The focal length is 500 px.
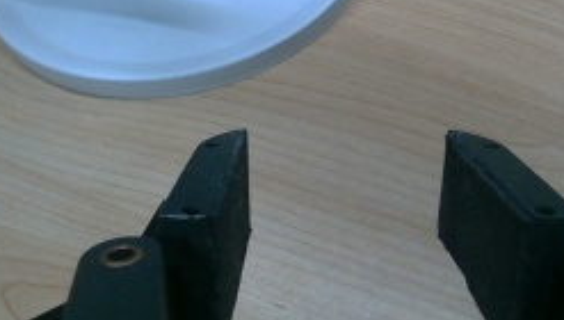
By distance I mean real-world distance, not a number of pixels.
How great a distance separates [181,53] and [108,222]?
0.265ft

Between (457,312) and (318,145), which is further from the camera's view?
(318,145)

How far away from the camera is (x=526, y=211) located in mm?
71

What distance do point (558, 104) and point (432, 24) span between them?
0.068m

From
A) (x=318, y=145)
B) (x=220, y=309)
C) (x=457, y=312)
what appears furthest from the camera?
(x=318, y=145)

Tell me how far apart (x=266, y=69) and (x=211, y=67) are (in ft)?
0.083

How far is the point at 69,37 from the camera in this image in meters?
0.238

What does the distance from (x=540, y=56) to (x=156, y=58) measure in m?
0.173

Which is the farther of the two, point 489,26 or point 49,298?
point 489,26

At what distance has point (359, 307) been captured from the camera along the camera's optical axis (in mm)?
169

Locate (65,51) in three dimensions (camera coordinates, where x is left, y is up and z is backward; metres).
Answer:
(0.101, 0.051, -0.233)

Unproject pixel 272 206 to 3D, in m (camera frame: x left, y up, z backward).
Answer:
(0.003, -0.018, -0.192)

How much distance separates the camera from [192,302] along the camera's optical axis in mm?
78

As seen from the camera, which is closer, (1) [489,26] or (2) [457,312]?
(2) [457,312]

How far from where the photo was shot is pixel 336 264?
177mm

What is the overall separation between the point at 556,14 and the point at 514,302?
0.204m

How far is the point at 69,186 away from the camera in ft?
0.675

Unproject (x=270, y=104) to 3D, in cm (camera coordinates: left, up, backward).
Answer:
(0.5, 2.5, -21.7)

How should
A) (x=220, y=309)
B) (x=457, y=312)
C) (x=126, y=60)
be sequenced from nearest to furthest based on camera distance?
1. (x=220, y=309)
2. (x=457, y=312)
3. (x=126, y=60)

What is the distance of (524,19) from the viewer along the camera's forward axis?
229mm

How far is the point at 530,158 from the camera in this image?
7.52 inches

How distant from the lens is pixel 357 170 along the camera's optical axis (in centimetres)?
19.6

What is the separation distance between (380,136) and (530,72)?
0.076m
